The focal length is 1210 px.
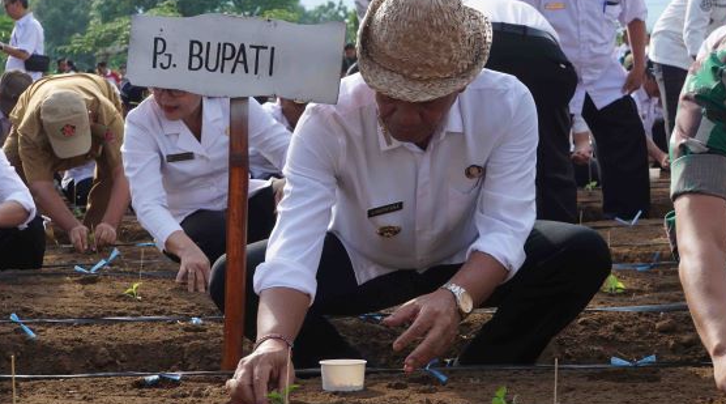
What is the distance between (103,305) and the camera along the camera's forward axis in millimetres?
5117

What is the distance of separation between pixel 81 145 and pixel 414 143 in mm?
3782

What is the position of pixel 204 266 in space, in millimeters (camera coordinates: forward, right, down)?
(4375, -573, 231)

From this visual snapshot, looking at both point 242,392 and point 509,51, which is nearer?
point 242,392

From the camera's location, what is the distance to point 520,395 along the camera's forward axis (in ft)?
9.96

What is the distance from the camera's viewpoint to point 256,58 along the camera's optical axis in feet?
10.7

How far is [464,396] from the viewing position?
3.04 metres

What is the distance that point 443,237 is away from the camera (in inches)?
136

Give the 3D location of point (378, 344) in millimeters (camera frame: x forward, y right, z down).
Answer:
(4407, 55, 518)

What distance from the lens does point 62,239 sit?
8.30 meters

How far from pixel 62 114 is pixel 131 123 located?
1569 millimetres

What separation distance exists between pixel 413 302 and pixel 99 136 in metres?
4.46

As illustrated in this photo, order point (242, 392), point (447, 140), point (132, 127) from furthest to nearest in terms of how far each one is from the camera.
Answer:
1. point (132, 127)
2. point (447, 140)
3. point (242, 392)

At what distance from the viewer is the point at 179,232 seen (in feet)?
15.2

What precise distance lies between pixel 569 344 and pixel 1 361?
6.55 ft

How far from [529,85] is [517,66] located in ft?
0.64

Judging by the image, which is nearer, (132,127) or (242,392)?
(242,392)

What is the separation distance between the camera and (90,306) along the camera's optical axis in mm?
5078

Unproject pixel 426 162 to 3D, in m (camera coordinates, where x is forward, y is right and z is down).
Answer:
(3.26, 0.17, -0.11)

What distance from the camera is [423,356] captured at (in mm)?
2772

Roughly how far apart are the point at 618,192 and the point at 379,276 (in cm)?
442

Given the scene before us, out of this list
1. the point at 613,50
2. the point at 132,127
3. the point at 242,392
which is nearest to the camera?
the point at 242,392

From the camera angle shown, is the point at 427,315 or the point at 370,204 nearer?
the point at 427,315
